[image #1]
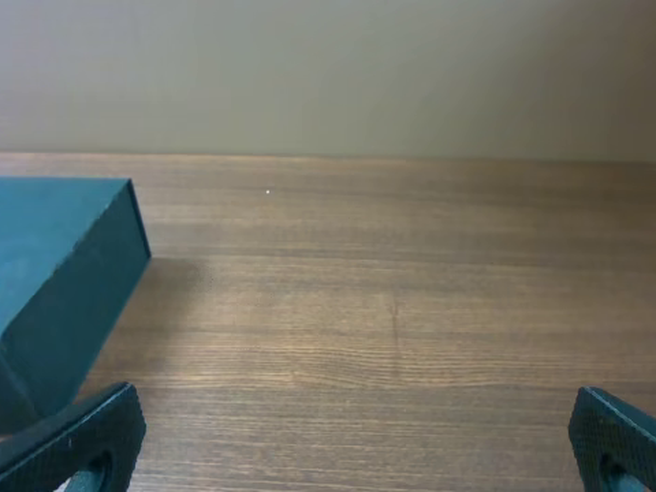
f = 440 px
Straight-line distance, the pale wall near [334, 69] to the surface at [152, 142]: 26 cm.
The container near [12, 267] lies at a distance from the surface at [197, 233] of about 19 cm.
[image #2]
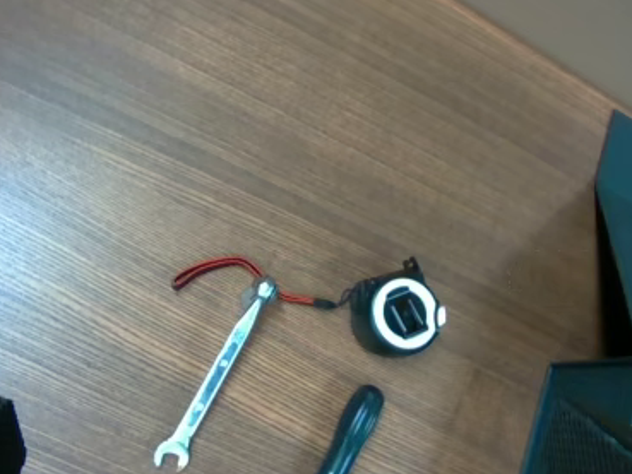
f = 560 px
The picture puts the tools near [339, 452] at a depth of 35 cm.
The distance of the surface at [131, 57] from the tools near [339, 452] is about 30 cm.
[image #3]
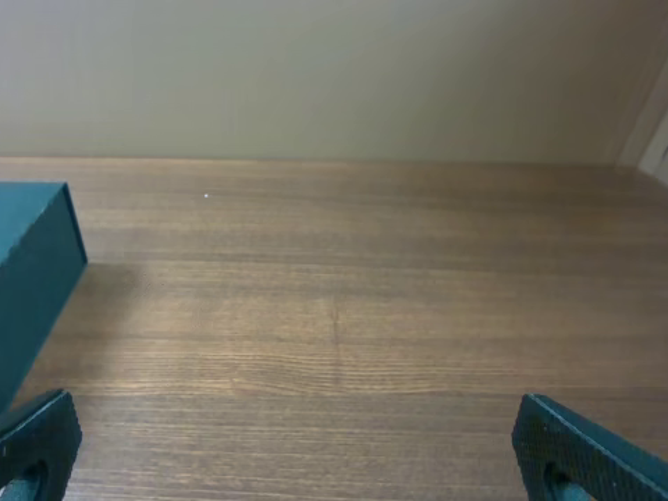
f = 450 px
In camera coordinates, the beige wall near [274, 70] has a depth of 55 cm.
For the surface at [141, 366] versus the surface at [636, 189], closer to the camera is the surface at [141, 366].
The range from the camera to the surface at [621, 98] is 63 cm.
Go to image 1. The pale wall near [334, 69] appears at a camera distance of 56 cm.
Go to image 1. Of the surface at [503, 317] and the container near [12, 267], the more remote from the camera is the surface at [503, 317].
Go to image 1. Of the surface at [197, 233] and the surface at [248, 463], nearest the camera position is the surface at [248, 463].
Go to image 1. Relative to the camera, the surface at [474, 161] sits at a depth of 61 cm.
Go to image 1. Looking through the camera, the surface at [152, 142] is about 61 cm away.
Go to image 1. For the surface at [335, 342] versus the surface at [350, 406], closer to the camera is the surface at [350, 406].
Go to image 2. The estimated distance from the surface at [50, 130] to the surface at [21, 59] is 6 cm.
